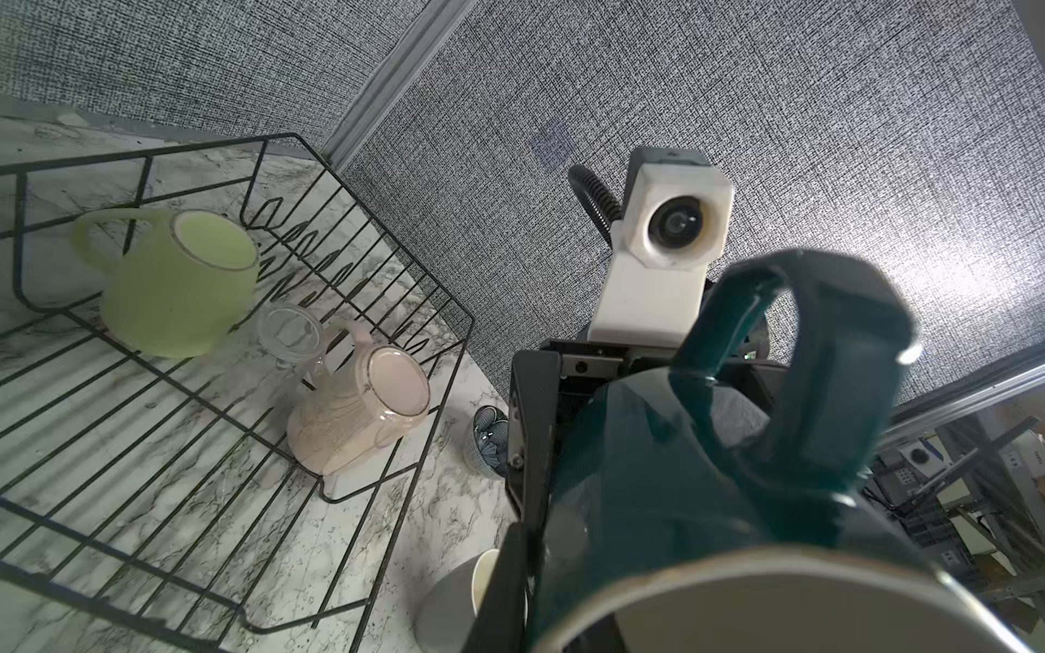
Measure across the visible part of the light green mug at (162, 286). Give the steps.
Actual size ~ 11.4 cm
Opposite edges: (160, 356), (166, 209)
Apparent size = sqrt((166 - 160)**2 + (356 - 209)**2) = 147 px
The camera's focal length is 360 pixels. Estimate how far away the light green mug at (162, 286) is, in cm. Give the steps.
Distance = focal length * actual size / apparent size = 360 * 11.4 / 147 = 27.9 cm
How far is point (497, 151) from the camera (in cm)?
68.8
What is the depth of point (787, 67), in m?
0.565
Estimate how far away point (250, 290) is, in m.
0.313
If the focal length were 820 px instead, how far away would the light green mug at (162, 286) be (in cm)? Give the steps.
Distance = focal length * actual size / apparent size = 820 * 11.4 / 147 = 63.6 cm
